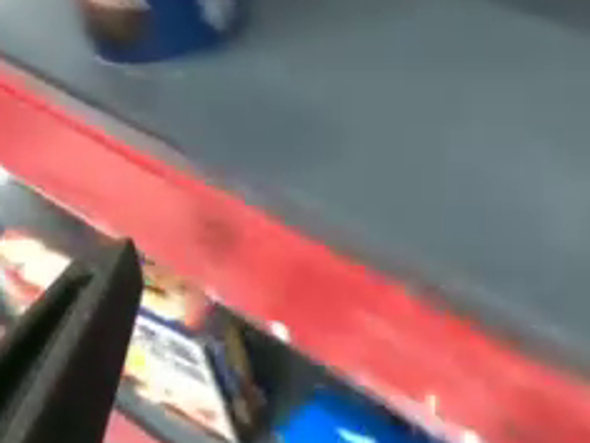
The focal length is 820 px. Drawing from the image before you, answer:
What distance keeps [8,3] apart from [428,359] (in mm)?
264

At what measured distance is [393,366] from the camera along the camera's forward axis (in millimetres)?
267

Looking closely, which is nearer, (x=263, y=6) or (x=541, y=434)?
(x=541, y=434)

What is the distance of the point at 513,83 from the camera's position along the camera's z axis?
1.029ft

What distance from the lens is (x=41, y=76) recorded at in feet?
1.187

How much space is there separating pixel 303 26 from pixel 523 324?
0.178m

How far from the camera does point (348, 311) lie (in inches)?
10.76

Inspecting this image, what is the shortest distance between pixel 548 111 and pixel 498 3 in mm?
73

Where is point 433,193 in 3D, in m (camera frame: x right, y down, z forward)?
(0.048, -0.009, 0.280)

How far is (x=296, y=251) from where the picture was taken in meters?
0.280

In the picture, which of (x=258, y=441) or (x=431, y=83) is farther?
(x=258, y=441)

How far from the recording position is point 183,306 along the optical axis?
604 millimetres

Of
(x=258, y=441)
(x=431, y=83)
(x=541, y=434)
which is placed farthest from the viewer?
(x=258, y=441)

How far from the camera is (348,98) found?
12.65 inches

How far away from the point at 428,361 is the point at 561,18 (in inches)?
6.58

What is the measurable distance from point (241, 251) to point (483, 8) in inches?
5.96

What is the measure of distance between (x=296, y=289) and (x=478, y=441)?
82 mm

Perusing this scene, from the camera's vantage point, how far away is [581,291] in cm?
24.1

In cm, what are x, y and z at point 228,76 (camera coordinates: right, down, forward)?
(-2.5, -5.8, 34.2)

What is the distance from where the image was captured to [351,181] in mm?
291

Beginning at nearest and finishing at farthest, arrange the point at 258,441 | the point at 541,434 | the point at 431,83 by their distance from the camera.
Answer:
the point at 541,434
the point at 431,83
the point at 258,441

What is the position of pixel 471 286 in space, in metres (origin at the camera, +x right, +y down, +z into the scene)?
(0.055, 0.020, 0.250)

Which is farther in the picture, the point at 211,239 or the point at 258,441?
the point at 258,441
